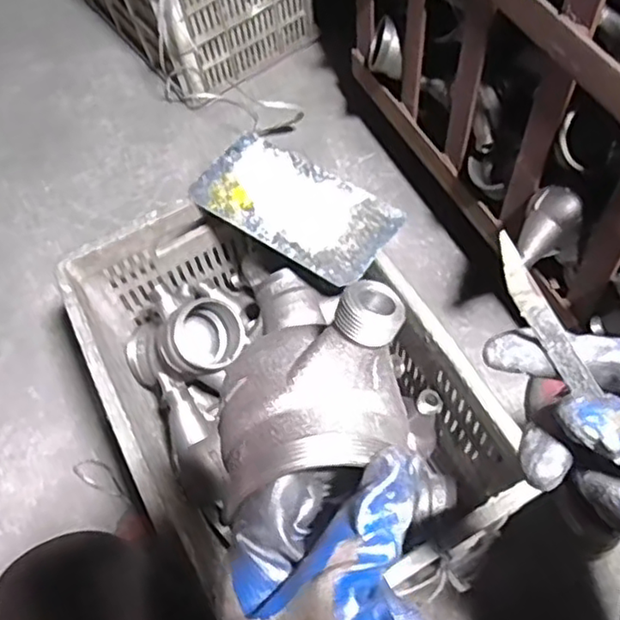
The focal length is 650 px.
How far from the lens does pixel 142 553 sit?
1.368 feet

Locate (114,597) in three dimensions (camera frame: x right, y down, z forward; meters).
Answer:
(-0.113, 0.166, 0.373)

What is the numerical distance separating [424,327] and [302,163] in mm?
256

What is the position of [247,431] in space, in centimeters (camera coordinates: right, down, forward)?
(-2.5, 4.9, 25.9)

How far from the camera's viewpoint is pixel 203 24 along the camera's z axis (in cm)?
108.8

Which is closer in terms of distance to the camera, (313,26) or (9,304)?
(9,304)

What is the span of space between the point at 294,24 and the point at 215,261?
59.6 centimetres

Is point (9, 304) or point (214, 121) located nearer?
point (9, 304)

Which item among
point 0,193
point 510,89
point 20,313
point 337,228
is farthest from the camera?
point 0,193

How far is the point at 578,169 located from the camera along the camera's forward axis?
26.19 inches

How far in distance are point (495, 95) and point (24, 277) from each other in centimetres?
76.9

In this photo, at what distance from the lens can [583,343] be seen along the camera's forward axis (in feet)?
0.913

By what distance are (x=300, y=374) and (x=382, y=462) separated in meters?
0.049

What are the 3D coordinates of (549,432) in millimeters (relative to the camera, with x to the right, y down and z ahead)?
(101, 52, 274)

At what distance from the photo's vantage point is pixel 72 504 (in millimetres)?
851

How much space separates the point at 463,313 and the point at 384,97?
1.175ft

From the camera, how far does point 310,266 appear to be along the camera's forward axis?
0.692 m

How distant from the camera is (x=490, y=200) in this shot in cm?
87.1

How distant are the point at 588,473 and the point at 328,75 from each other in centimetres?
107.9

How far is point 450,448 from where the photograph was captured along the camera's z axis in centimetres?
75.1

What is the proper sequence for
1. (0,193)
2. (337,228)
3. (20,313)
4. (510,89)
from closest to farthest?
(337,228) → (510,89) → (20,313) → (0,193)

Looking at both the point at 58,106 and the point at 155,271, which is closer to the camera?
the point at 155,271

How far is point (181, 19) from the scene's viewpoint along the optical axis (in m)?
1.037
